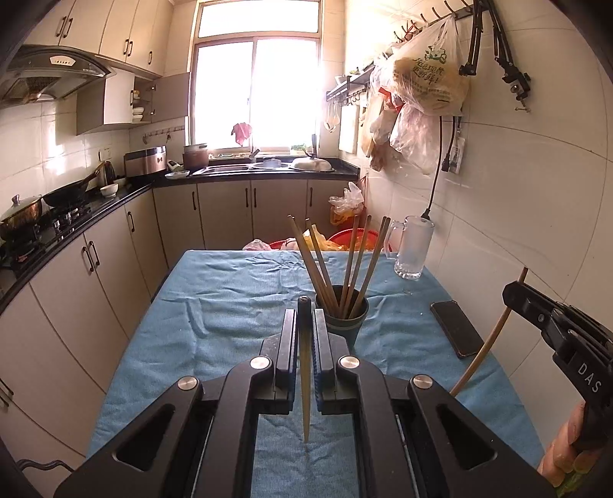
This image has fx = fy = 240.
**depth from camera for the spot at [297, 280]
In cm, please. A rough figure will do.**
56 cm

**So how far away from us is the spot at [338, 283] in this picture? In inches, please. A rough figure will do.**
22 in

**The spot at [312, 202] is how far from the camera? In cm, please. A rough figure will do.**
157 cm

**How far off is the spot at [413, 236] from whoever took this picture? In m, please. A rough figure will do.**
0.55 m

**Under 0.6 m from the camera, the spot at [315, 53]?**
nope

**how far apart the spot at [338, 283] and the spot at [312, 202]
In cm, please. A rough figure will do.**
109 cm

